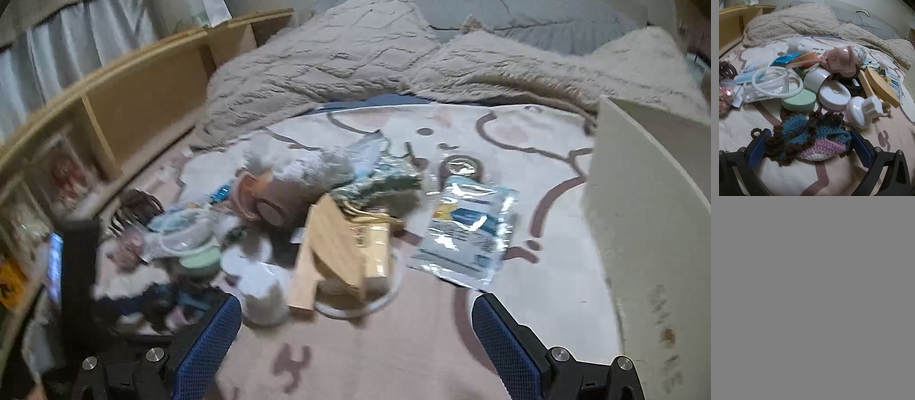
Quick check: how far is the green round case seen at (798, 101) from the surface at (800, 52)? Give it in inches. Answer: The direct distance between the green round case seen at (798, 101) and the surface at (800, 52) works out to 5.8 in.
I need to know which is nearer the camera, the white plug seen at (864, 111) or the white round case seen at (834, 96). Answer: Of the white plug seen at (864, 111) and the white round case seen at (834, 96), the one in front from the camera's view is the white plug.
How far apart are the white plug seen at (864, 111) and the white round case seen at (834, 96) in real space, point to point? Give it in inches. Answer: The white plug seen at (864, 111) and the white round case seen at (834, 96) sit about 1.9 in from each other.
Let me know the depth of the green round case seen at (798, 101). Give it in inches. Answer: The camera is separated from the green round case seen at (798, 101) by 4.5 in.
